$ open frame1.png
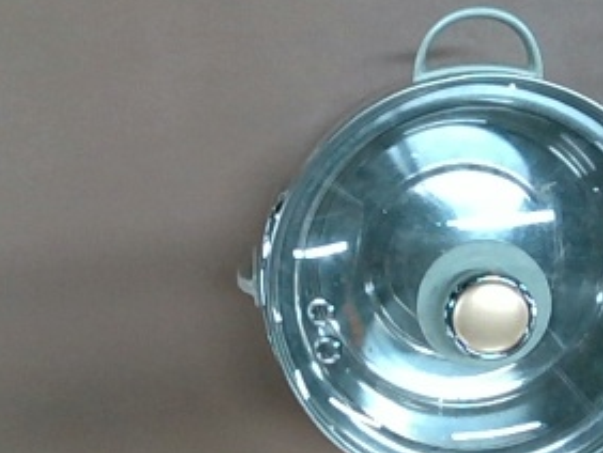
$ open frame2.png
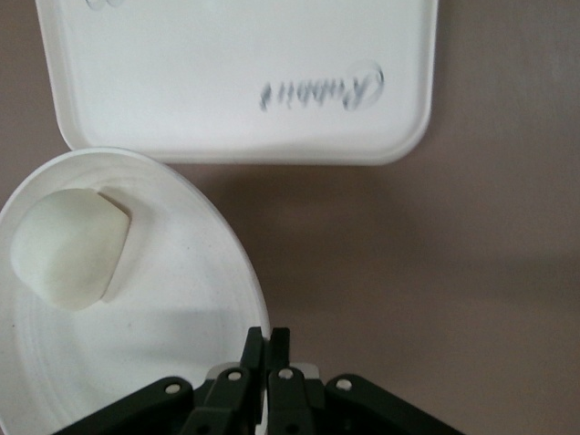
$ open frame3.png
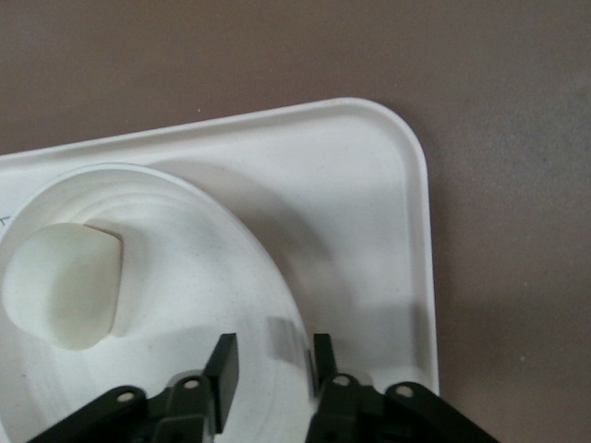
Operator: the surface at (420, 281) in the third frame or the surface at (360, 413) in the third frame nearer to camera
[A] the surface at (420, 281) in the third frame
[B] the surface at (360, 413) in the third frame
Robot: [B] the surface at (360, 413) in the third frame
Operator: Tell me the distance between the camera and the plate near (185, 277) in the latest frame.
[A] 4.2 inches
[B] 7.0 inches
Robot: [B] 7.0 inches
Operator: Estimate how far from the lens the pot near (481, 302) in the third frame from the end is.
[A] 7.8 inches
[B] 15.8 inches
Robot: [B] 15.8 inches
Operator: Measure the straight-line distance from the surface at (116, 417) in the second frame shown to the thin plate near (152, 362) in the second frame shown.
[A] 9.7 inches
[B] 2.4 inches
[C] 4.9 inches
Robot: [C] 4.9 inches
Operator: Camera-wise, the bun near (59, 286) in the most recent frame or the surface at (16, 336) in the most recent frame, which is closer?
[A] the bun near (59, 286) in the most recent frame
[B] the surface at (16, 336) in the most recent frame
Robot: [A] the bun near (59, 286) in the most recent frame
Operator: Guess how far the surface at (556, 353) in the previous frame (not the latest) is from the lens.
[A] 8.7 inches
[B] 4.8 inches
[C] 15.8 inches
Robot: [A] 8.7 inches
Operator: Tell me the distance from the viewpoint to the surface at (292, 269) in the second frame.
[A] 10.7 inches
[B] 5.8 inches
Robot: [A] 10.7 inches
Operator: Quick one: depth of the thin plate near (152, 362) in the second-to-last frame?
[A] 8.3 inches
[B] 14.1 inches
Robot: [A] 8.3 inches
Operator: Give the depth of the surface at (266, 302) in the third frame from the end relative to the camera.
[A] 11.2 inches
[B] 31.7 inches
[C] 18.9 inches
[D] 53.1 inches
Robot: [C] 18.9 inches
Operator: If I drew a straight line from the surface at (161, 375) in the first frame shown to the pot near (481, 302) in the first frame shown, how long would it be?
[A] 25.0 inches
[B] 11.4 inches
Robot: [B] 11.4 inches
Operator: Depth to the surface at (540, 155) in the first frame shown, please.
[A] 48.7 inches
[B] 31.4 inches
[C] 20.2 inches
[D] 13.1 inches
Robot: [C] 20.2 inches
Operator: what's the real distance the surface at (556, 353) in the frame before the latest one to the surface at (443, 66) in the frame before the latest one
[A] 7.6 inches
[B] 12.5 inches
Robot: [A] 7.6 inches
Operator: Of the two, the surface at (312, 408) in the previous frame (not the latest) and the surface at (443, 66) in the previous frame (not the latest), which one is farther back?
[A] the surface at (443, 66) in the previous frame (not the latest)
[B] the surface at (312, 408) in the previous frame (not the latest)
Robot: [A] the surface at (443, 66) in the previous frame (not the latest)
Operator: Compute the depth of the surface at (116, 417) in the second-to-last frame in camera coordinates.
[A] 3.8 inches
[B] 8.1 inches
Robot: [A] 3.8 inches
